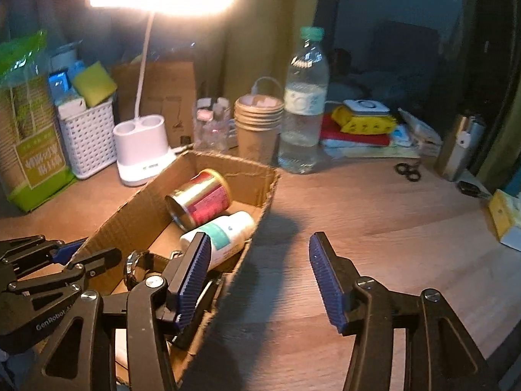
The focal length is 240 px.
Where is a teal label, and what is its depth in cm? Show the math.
Location: (219, 239)
Endpoints: (205, 223), (224, 246)
Size in the image = sqrt((224 - 205)^2 + (246 - 223)^2) = 30 px
Actual size: about 2.9 cm
Distance = focal length * actual size / size in the image = 240 * 2.9 / 30 = 23.2 cm
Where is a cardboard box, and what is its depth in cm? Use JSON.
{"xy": [143, 224], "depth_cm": 23.5}
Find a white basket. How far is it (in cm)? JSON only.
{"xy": [86, 132], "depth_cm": 30.2}
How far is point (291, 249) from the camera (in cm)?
26.7
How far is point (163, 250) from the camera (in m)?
0.247
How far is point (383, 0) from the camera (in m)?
0.467
